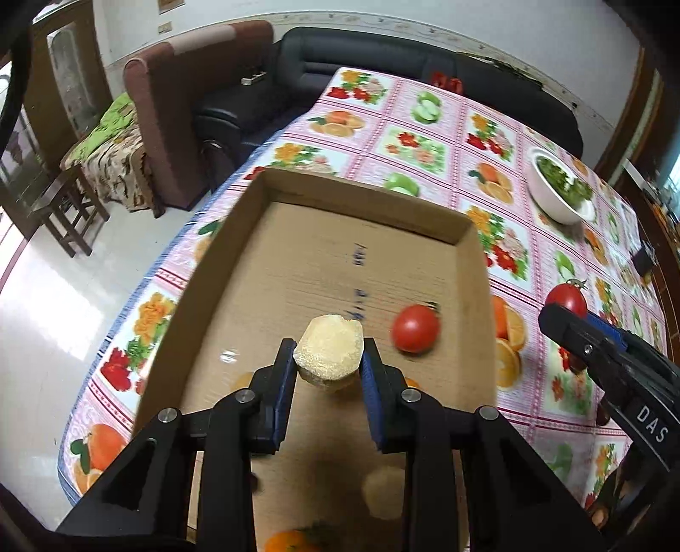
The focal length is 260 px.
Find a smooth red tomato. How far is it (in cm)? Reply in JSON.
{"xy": [415, 328], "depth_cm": 15.9}
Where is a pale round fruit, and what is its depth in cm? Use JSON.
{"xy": [382, 493], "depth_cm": 12.2}
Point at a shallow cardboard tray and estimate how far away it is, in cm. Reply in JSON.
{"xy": [463, 232], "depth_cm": 22.1}
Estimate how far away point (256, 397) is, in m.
0.079
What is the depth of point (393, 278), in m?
0.209
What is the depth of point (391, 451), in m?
0.067
